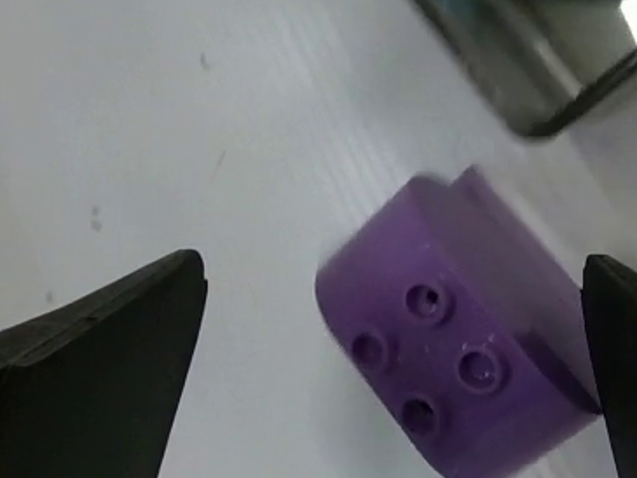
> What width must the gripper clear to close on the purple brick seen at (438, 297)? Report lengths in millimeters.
56 mm
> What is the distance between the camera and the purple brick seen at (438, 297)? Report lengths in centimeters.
12.9 cm
